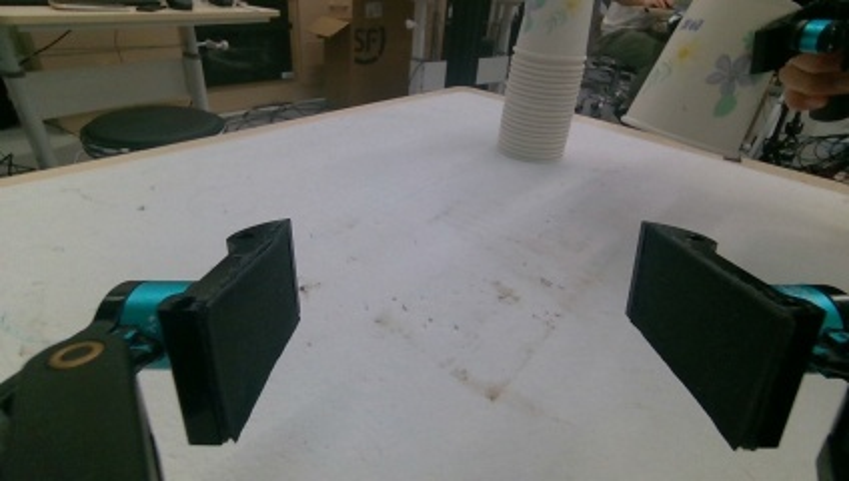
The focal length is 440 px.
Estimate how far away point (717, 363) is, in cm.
7.6
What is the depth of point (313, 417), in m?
0.178
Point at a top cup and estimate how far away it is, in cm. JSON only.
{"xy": [555, 23], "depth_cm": 39.0}
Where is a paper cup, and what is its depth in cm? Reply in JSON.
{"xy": [697, 103], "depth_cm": 24.6}
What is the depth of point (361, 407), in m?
0.183
